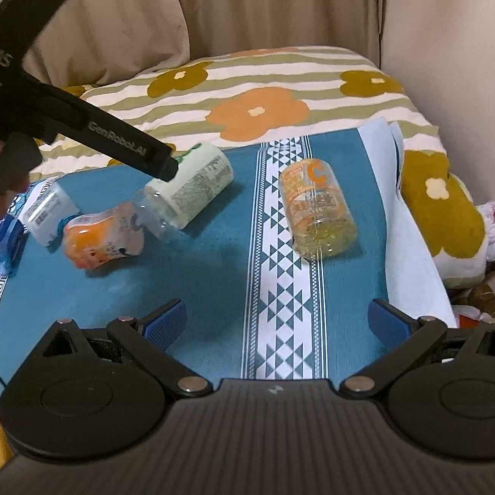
Operator: With the camera looking straight north, which compass direction, east or west, leads from the yellow cup seen at 318,209 toward the orange pouch-like cup seen at 99,240?
Robot: west
Operator: Answer true or false: the orange pouch-like cup seen at 99,240 is to the right of the yellow cup seen at 318,209.
Robot: false
